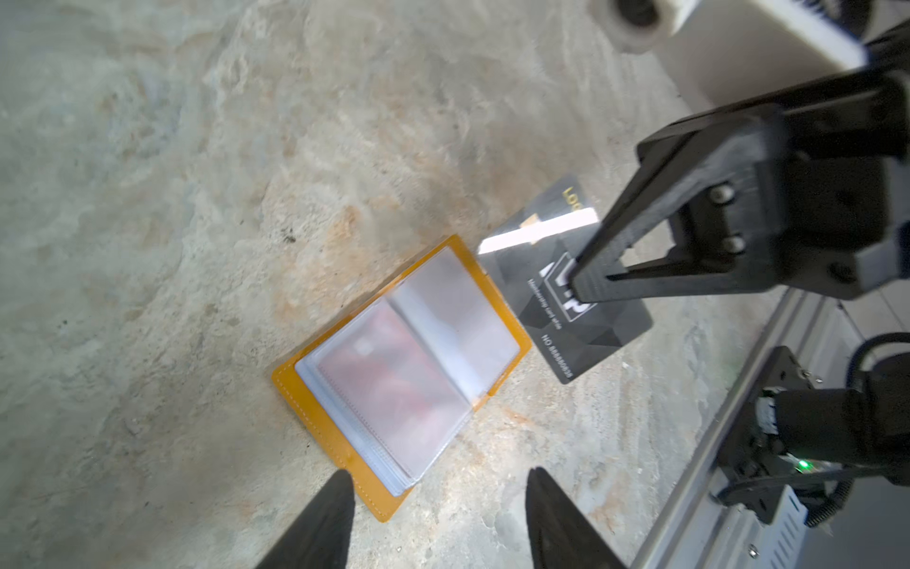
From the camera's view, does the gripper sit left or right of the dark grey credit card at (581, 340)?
left

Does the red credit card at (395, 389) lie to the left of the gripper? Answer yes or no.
yes

